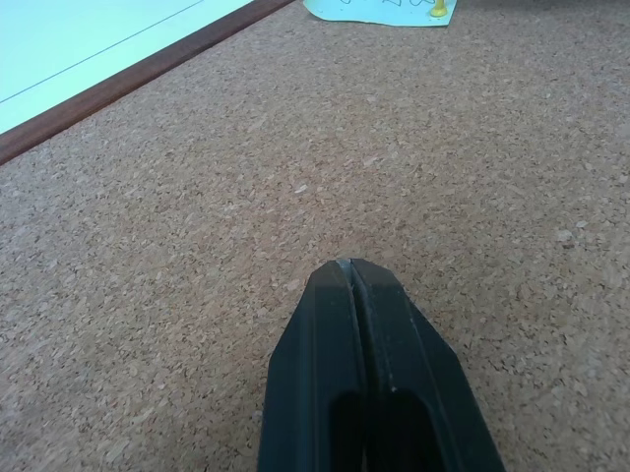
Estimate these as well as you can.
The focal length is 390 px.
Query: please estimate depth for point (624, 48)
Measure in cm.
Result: It's 15.2 centimeters away.
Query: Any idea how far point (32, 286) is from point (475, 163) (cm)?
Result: Looks like 14.5 centimeters.
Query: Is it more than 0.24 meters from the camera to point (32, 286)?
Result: No.
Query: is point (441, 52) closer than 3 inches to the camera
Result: No.
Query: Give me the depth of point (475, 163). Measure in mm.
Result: I'd say 125 millimeters.
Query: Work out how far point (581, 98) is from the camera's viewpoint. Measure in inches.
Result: Looks like 5.4 inches.
